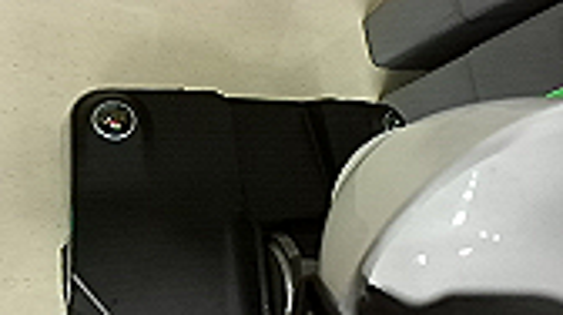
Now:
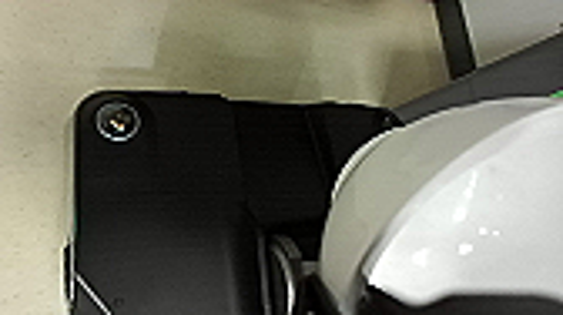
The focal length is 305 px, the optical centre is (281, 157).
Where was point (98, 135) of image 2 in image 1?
[95, 135]
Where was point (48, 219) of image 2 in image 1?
[46, 219]
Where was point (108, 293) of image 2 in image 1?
[106, 293]
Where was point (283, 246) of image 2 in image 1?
[282, 246]
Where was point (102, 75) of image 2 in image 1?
[99, 72]
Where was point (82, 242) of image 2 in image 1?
[78, 243]
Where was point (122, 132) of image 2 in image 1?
[119, 132]
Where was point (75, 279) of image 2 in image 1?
[72, 280]
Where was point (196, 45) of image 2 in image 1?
[193, 42]
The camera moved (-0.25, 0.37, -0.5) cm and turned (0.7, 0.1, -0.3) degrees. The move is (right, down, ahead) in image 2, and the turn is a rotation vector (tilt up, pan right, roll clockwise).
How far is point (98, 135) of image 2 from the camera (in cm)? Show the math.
In image 1: (95, 135)
Lens distortion: small
With the camera's turn undone = (95, 135) rotated by (-0.7, -0.1, 0.3) degrees = (95, 138)
Disparity in x = 95 - 98 = -3 px, too small to triangulate
Depth by eye ≈ 41.6 cm
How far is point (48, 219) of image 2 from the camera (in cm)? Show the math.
In image 1: (46, 219)
Lens distortion: small
With the camera's turn undone = (46, 219) rotated by (-0.7, -0.1, 0.3) degrees = (44, 222)
Disparity in x = 44 - 48 = -4 px, too small to triangulate
Depth by eye ≈ 61.3 cm
